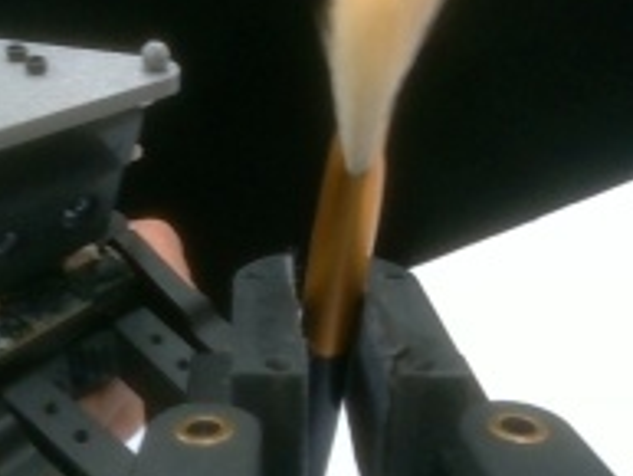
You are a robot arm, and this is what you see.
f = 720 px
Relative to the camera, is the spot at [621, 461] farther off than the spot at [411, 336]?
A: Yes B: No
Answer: A
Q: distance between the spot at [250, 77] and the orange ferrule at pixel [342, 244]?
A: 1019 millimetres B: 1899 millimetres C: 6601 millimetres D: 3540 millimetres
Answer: A
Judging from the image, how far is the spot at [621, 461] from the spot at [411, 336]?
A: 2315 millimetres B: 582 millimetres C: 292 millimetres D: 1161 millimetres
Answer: C
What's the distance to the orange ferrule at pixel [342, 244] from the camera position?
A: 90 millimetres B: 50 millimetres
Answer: A
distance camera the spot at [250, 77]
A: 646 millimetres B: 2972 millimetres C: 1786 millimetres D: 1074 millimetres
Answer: D
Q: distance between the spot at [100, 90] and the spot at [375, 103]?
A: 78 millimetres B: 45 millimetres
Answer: A
